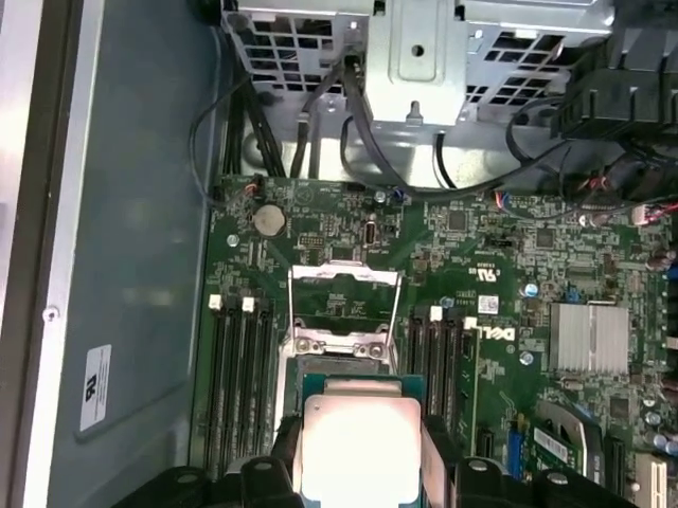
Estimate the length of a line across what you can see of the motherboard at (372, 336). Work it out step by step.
Real size ≈ 30.1 cm
Endpoints: (201, 325), (667, 357)
Apparent size = √((667 − 201)² + (357 − 325)²) = 467 px
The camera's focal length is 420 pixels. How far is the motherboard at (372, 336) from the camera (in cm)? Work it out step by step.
Depth = focal length × real size / apparent size = 420 × 30.1 / 467 = 27.1 cm
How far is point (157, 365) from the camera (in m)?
0.215
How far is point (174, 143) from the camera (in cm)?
21.4
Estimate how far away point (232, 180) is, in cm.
28.0
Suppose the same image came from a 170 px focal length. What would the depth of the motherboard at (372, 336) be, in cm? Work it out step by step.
Depth = focal length × real size / apparent size = 170 × 30.1 / 467 = 11.0 cm
